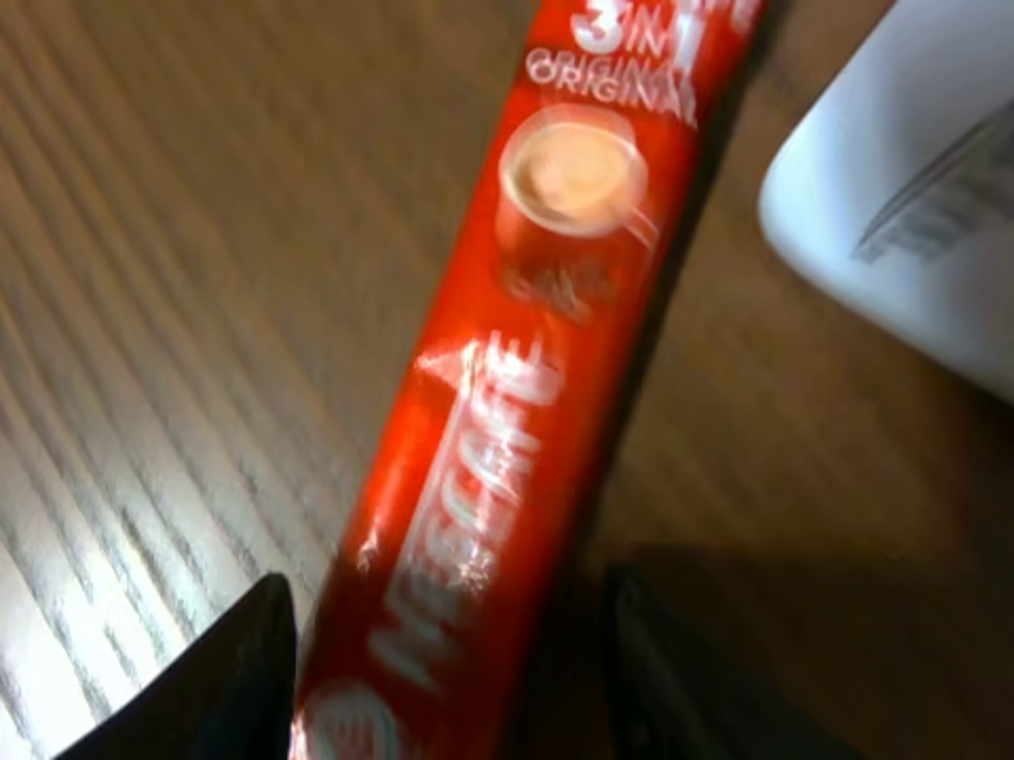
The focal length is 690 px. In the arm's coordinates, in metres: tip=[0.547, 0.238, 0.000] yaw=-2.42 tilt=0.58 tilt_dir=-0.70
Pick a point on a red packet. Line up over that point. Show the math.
Red packet: at (455, 537)
Spot straight below the gripper: (431, 628)
Offset right in the picture: about 0.004 m
Offset up in the picture: about 0.014 m
Picture right, in the arm's axes = (cos(yaw), sin(yaw)) = (cos(-2.42), sin(-2.42)) = (-0.751, -0.661)
Picture up, in the arm's axes = (-sin(yaw), cos(yaw)) = (0.661, -0.751)
Move = offset right * picture right + offset up * picture up = 0.004 * (-0.751, -0.661) + 0.014 * (0.661, -0.751) = (0.006, -0.013) m
Goal = tip + move = (0.547, 0.238) + (0.006, -0.013) = (0.553, 0.225) m
Length of the move = sqrt(0.006^2 + (-0.013)^2) = 0.014 m
Already lined up (within 0.02 m)? 0.014 < 0.02, so yes
